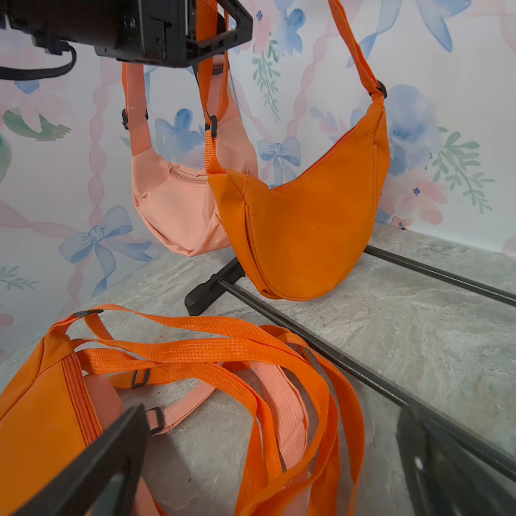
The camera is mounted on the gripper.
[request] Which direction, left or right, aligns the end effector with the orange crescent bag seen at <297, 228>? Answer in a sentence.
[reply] The side of the gripper that the orange crescent bag seen at <297, 228> is on is the right.
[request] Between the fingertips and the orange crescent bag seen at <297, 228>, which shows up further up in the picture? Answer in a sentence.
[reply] In the picture, the orange crescent bag seen at <297, 228> appears further up.
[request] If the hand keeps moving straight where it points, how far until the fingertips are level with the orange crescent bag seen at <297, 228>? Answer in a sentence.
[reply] Projected onto the approach axis, the distance from the fingertips to the orange crescent bag seen at <297, 228> comes to 29.0 cm.
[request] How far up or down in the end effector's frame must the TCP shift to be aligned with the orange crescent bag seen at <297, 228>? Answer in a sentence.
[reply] The up/down offset of the orange crescent bag seen at <297, 228> from the tool axis, in gripper coordinates, is 4.7 cm down.
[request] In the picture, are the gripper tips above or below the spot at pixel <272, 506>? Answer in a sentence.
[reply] In the picture, the gripper tips are above the spot at pixel <272, 506>.
